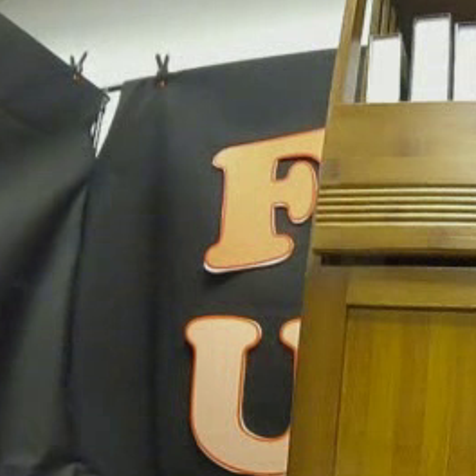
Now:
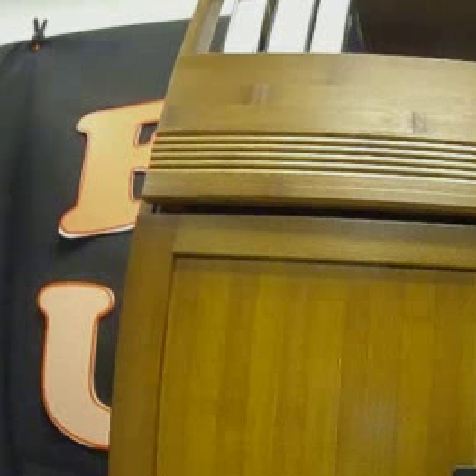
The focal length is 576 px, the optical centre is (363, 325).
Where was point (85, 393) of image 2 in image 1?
[233, 422]
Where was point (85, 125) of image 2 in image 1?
[221, 160]
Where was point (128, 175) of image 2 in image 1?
[270, 211]
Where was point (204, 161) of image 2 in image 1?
[369, 214]
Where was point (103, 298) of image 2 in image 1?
[251, 331]
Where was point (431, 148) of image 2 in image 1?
out of view
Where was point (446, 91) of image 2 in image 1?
out of view
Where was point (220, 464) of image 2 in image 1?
out of view
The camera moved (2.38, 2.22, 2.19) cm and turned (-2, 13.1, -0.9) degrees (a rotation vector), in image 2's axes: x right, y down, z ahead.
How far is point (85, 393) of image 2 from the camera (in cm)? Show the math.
Match in image 1: (233, 422)
Lens distortion: too large to triangulate
Depth ≈ 88.2 cm
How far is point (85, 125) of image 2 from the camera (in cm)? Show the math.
Match in image 1: (221, 160)
Lens distortion: too large to triangulate
Depth ≈ 95.2 cm
